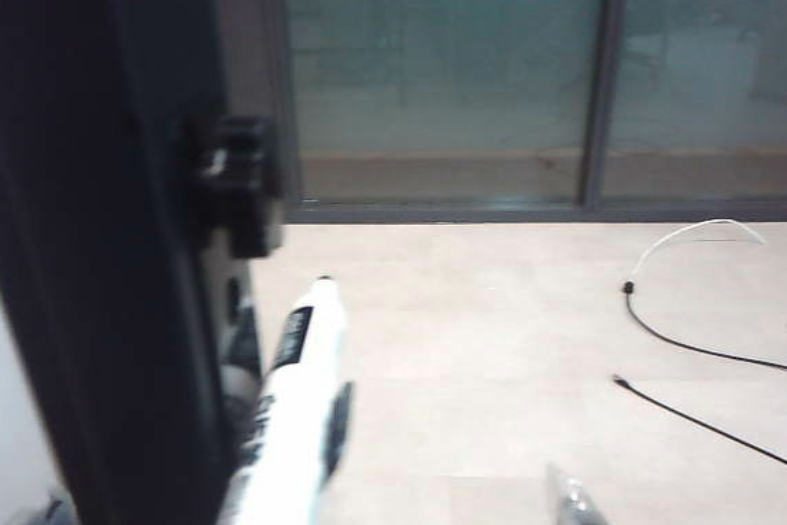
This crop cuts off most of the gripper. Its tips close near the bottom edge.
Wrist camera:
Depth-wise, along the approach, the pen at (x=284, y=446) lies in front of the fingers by 1.6 centimetres.
